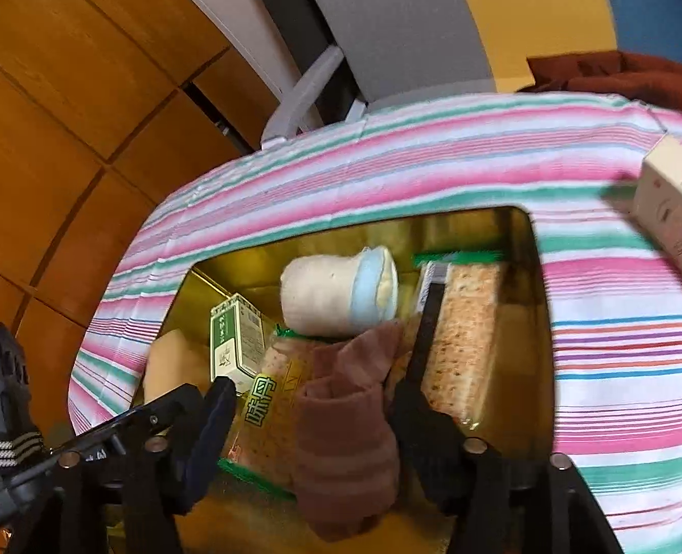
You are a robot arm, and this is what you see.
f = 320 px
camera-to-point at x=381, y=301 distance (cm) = 17.7
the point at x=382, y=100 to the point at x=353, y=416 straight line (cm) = 88.0
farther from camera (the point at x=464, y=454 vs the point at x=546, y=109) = point at x=546, y=109
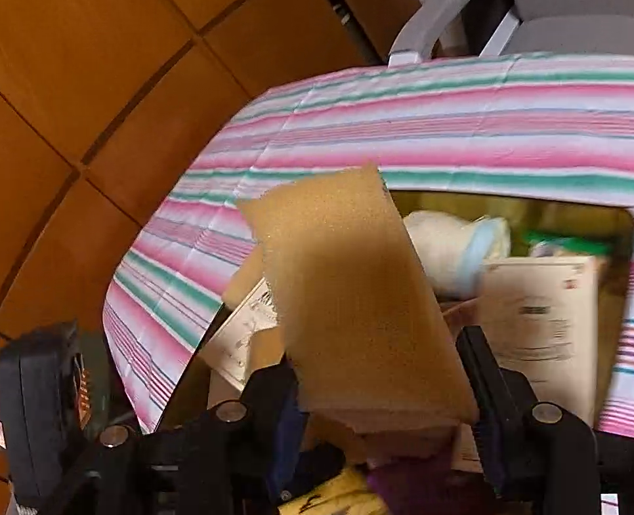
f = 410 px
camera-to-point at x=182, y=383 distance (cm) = 30.9
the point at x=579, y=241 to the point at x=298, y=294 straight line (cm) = 18.7
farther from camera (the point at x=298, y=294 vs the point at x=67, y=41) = point at x=67, y=41
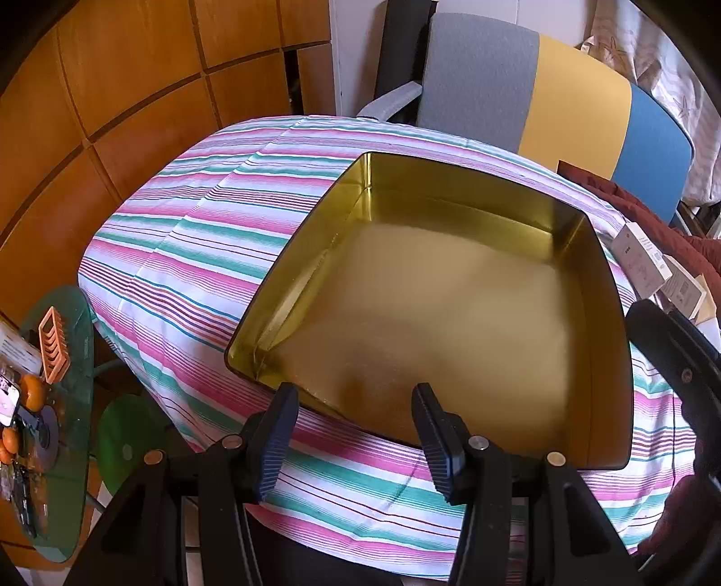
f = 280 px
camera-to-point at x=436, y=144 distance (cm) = 38.9
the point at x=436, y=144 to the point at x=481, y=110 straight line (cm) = 58.2
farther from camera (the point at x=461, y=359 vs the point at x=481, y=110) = point at x=481, y=110
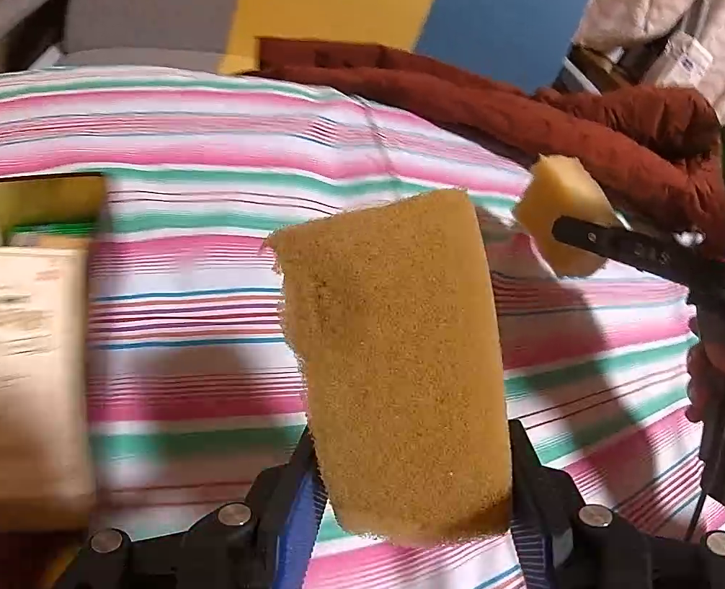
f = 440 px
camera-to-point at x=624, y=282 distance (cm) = 38.0
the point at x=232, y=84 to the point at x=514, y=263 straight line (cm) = 29.6
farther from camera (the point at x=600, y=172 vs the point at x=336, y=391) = point at x=600, y=172
